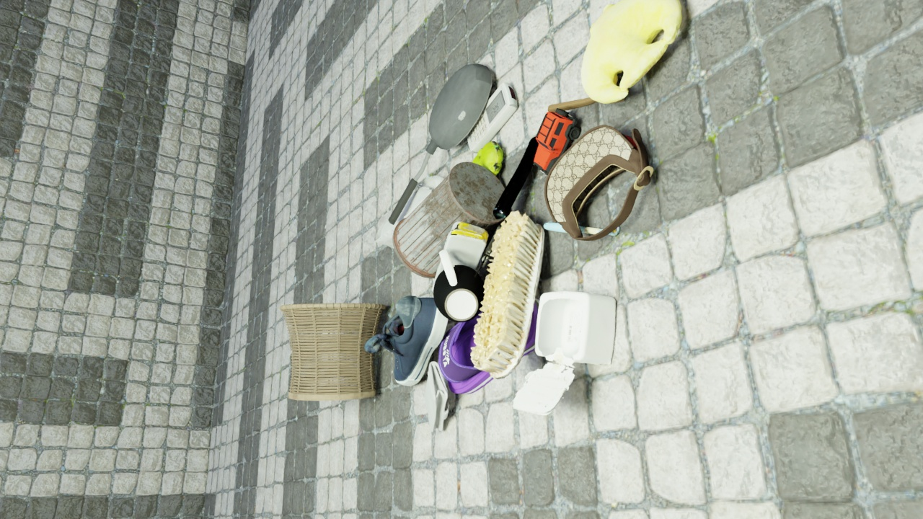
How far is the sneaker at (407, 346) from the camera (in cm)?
121.5
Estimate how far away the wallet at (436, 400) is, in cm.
118.0
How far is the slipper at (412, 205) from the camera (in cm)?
134.9
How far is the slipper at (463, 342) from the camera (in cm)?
107.9
